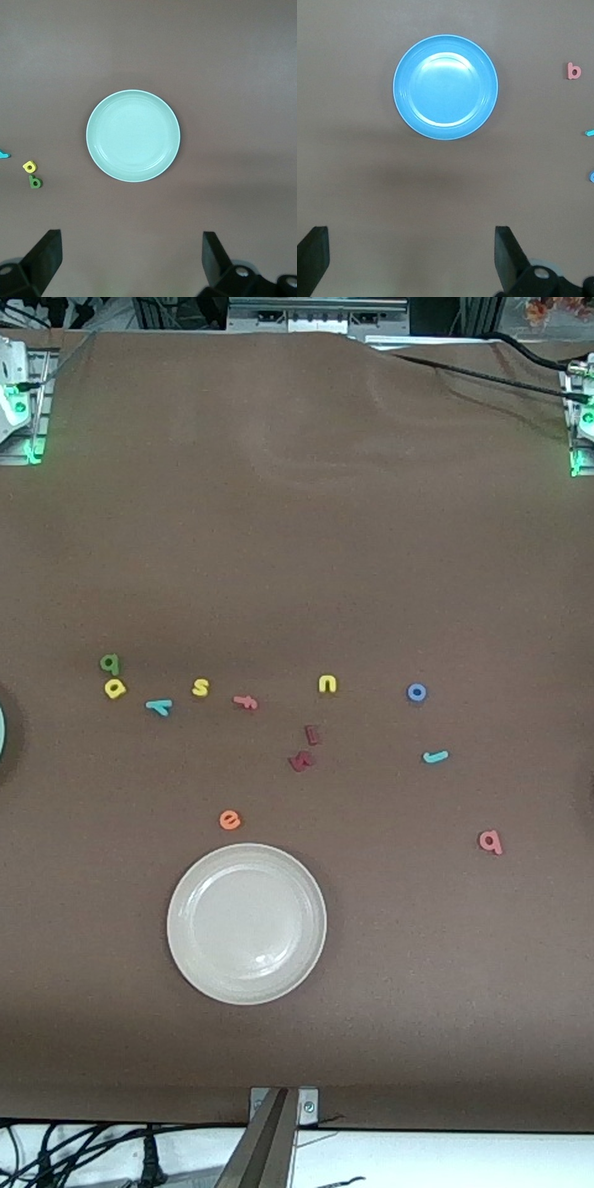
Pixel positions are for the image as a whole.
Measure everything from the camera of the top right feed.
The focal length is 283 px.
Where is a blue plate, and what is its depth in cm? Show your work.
Location: (445, 87)
Opposite edges: (392, 87), (498, 87)
Apparent size = 498 − 392 = 106 px
True size ≈ 19.9 cm
Distance from the camera = focal length × true size / apparent size = 283 × 19.9 / 106 = 53.1 cm
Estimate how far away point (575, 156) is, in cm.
57.9
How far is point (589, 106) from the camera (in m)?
0.561
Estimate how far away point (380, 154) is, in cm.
57.3
